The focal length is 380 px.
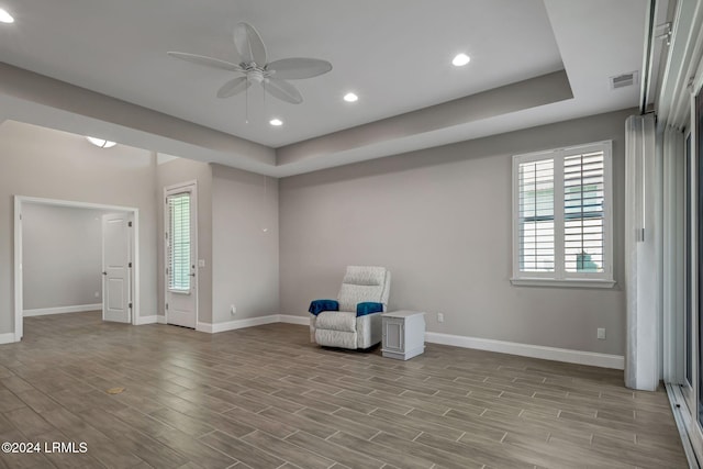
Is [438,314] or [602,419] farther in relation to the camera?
[438,314]

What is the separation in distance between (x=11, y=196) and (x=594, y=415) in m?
7.90

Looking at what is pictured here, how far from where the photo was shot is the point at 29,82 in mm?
3732

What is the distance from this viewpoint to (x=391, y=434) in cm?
270

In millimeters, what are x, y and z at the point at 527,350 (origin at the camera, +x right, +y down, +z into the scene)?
(2168, 1432, 4664)

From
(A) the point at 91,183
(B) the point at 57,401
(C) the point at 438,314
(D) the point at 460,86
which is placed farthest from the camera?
(A) the point at 91,183

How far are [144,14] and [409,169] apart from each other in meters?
3.83

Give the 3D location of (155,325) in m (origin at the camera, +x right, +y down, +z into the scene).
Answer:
(-3.63, 1.69, 7.03)

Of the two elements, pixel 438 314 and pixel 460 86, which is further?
pixel 438 314

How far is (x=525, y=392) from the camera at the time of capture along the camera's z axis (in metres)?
3.49

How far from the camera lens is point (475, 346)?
505cm

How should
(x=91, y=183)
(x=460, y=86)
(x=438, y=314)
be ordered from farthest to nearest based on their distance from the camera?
(x=91, y=183), (x=438, y=314), (x=460, y=86)

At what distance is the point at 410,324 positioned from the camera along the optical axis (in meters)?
4.70

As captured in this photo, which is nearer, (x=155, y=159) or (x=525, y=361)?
(x=525, y=361)

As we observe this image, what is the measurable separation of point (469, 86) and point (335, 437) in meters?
3.69

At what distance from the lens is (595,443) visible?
257 centimetres

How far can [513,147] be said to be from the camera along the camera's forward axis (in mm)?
4848

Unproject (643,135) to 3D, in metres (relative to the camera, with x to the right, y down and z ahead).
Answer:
(2.73, -0.93, 3.55)

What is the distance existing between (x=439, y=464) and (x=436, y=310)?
10.4ft

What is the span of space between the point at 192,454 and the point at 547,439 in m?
2.38

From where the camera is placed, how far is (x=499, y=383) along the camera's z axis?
373 centimetres

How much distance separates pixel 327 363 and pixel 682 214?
391 centimetres

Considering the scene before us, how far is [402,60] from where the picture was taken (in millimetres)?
3629
